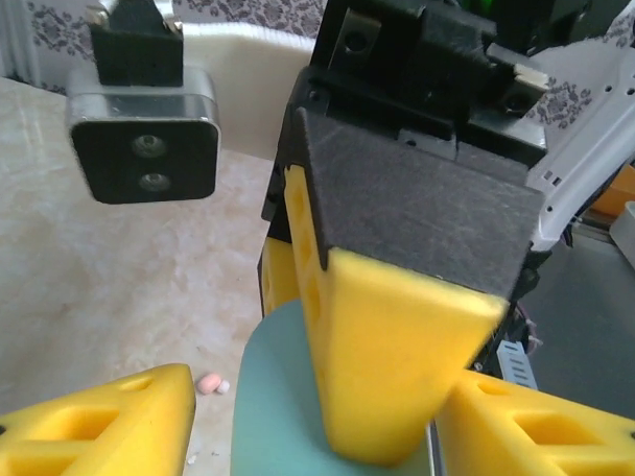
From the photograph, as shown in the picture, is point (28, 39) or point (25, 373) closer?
point (25, 373)

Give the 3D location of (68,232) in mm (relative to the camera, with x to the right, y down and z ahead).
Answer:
(-286, -7, 464)

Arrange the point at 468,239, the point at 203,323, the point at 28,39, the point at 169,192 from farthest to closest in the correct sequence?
the point at 28,39
the point at 203,323
the point at 169,192
the point at 468,239

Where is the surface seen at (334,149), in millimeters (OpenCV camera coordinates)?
(3, -16, 76)

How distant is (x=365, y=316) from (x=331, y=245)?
1.3 cm

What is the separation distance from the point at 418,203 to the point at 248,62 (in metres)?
0.080

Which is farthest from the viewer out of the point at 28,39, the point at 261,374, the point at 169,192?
the point at 28,39

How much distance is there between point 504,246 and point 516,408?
0.028 meters

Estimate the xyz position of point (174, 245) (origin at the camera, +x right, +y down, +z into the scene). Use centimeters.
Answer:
(-17.2, 0.9, 49.3)

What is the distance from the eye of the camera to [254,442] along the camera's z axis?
0.084 m

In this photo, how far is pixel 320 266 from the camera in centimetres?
7.1

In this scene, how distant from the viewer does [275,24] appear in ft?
2.089

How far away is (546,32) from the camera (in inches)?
6.75

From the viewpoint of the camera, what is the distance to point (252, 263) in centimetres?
50.6

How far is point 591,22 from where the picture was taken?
0.575 ft

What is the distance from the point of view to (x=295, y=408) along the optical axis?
0.288 ft

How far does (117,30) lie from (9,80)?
748 millimetres

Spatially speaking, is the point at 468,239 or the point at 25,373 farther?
the point at 25,373

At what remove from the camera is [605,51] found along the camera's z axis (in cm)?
60.9

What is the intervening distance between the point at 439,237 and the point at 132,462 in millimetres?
61

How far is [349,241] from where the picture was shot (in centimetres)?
6.7

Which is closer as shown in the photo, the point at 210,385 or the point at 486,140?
the point at 486,140

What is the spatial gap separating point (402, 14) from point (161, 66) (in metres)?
0.066
